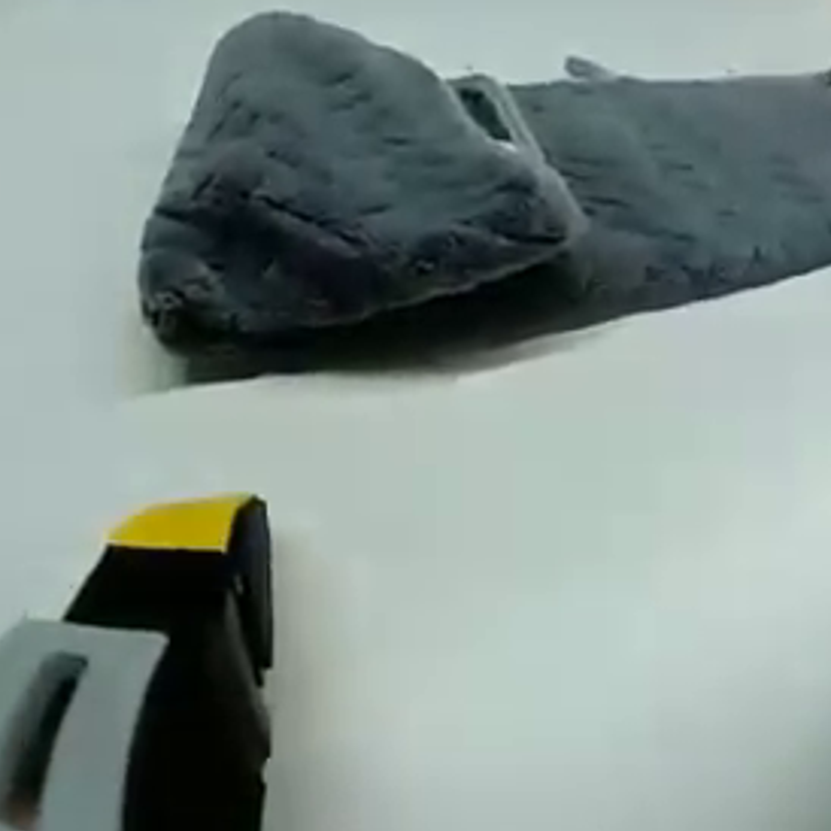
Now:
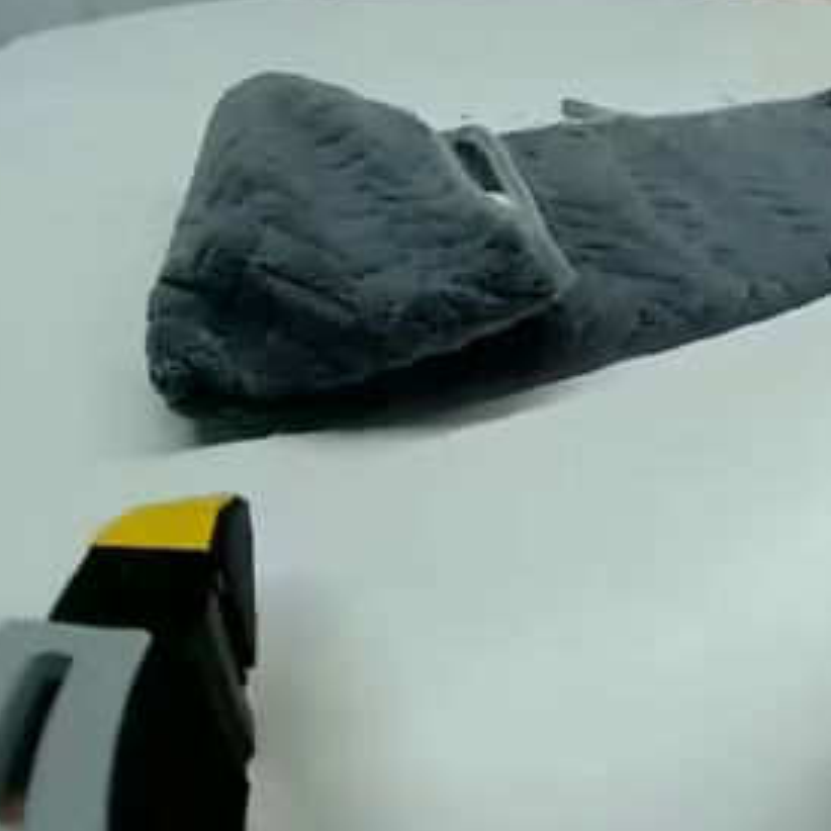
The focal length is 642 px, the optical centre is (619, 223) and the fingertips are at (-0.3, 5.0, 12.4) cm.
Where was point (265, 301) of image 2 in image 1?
[266, 235]
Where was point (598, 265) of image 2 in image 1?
[604, 219]
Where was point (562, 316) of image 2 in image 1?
[570, 265]
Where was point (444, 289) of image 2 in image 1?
[454, 230]
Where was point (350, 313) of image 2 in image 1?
[355, 250]
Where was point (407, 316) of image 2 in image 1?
[416, 256]
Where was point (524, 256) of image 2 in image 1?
[537, 199]
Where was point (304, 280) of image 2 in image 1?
[309, 214]
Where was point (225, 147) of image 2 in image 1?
[229, 81]
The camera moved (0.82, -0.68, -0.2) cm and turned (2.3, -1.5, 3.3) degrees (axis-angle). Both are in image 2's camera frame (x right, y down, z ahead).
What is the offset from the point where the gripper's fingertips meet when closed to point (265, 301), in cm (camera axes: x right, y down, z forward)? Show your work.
In image 1: (266, 235)
Lens distortion: too large to triangulate
Depth ≈ 15.7 cm
Right of the camera ≈ -9.8 cm
Down from the camera ≈ 2.2 cm
From the fingertips = (right, down, depth) − fingertips = (-9.8, 2.2, 15.7) − (-0.3, 5.0, 12.4) = (-9.5, -2.8, 3.3) cm
Between the fingers? no
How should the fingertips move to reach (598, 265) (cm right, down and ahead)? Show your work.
In image 1: (604, 219)
Lens distortion: small
Corrected for the turn = (604, 219) rotated by (-2.3, 1.5, -3.3) degrees = (621, 245)
Disparity in x = 621 − 598 = 23 px
Pixels from centre = 621 − 619 = 2 px
Depth = (focal length × move right − pixels from centre × move ahead) / disparity = (642 × 0.82 − 2 × (-0.2)) / 23 = (526.44 − (-0.4)) / 23 = 526.84 / 23 = 22.9 cm
Right of the camera = (x − centre x) × depth / focal length = (598 − 619) × 22.9 / 642 = -0.7 cm
Down from the camera = (y − centre y) × depth / focal length = (265 − 223) × 22.9 / 642 = 1.5 cm
From the fingertips = (right, down, depth) − fingertips = (-0.7, 1.5, 22.9) − (-0.3, 5.0, 12.4) = (-0.4, -3.5, 10.5) cm
Between the fingers? no
